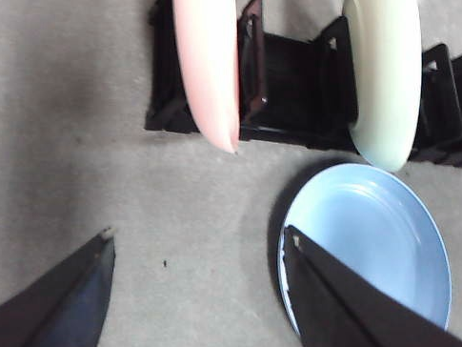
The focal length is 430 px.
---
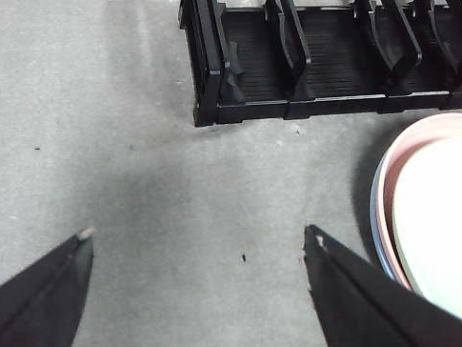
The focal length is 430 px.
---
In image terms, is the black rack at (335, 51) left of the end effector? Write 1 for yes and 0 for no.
0
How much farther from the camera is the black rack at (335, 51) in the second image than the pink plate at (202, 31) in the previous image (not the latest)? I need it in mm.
174 millimetres
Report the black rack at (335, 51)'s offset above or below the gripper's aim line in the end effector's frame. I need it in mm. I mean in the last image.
up 2 millimetres
